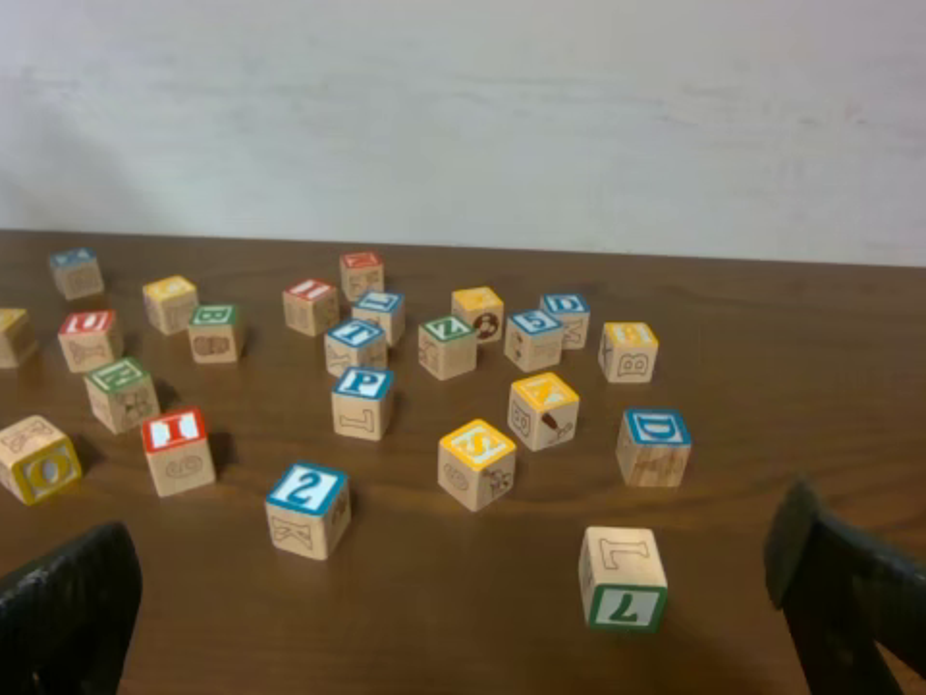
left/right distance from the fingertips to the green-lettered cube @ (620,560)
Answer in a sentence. Seen from the wrist camera, the green-lettered cube @ (620,560) is offset from the fingertips by 71 millimeters right.
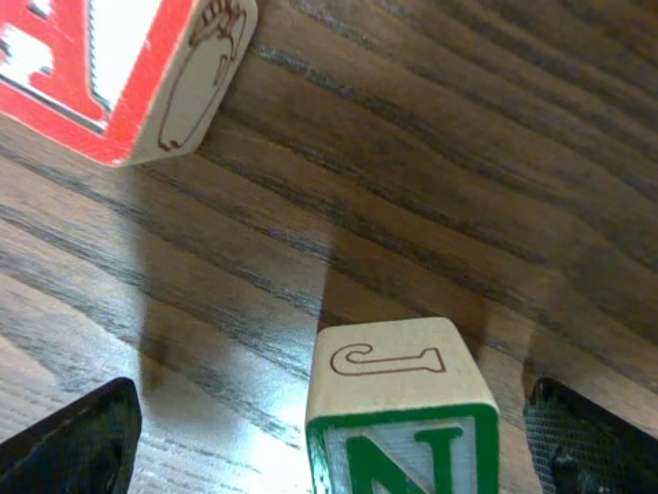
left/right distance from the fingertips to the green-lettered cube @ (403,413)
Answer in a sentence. Seen from the wrist camera, the green-lettered cube @ (403,413) is offset from the fingertips by 12 millimeters right.
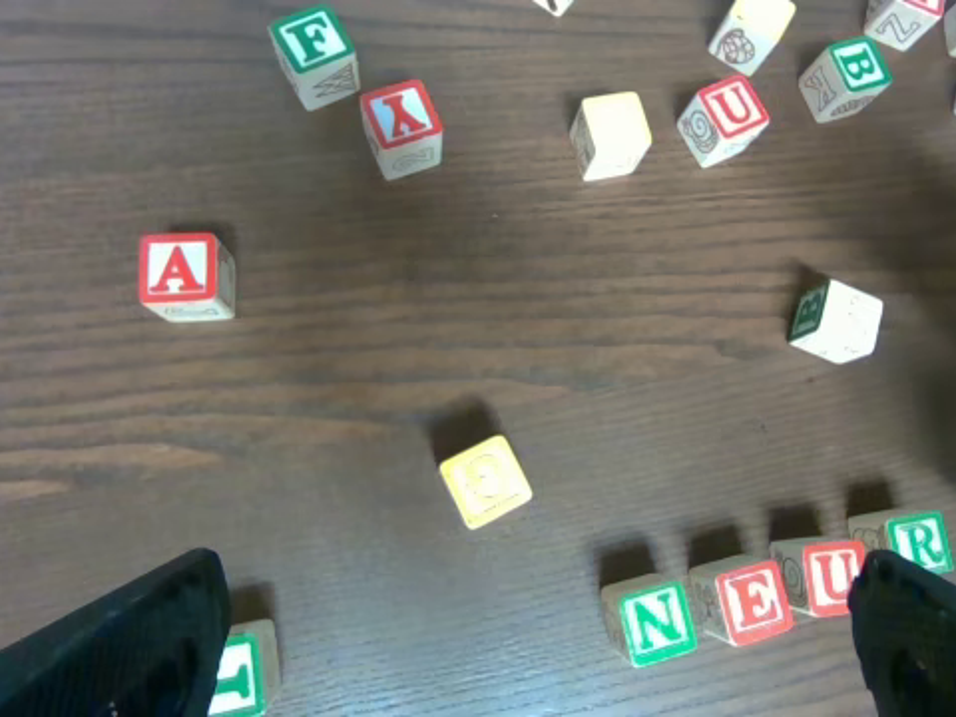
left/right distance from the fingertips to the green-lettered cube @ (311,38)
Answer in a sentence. Seen from the wrist camera, the green-lettered cube @ (311,38) is offset from the fingertips by 102 millimeters left.
